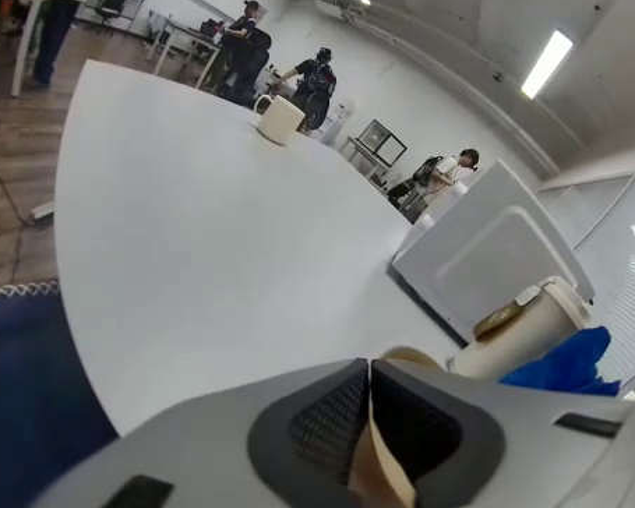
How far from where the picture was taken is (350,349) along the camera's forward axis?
6.78 inches

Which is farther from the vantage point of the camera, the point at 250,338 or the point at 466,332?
the point at 466,332

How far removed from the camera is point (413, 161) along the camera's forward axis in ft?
10.011

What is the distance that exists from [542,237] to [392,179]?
341.3cm

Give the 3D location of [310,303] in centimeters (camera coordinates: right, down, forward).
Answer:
(-0.7, 4.4, 18.7)

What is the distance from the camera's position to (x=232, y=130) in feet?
1.215

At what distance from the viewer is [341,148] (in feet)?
11.668

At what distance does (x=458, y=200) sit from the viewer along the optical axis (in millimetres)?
253

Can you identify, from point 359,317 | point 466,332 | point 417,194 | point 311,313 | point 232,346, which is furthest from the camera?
point 417,194

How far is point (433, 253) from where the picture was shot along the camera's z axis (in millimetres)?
281

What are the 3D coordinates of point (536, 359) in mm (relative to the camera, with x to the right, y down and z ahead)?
(248, 126, 147)

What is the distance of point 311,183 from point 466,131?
3.685 metres

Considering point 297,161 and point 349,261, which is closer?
point 349,261

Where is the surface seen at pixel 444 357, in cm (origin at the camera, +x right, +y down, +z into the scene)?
(17.2, 14.7, 23.9)

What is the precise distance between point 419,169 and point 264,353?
2.543 metres

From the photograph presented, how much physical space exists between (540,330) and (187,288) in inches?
13.15

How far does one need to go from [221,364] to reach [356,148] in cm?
325.7

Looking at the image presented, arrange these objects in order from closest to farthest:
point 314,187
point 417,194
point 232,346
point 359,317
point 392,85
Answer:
point 232,346 → point 359,317 → point 314,187 → point 417,194 → point 392,85

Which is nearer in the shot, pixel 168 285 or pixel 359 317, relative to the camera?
pixel 168 285

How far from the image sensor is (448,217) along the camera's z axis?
262 mm

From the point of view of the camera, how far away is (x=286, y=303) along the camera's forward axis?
0.173 m

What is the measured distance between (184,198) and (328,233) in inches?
7.32

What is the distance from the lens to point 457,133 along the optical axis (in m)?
2.648
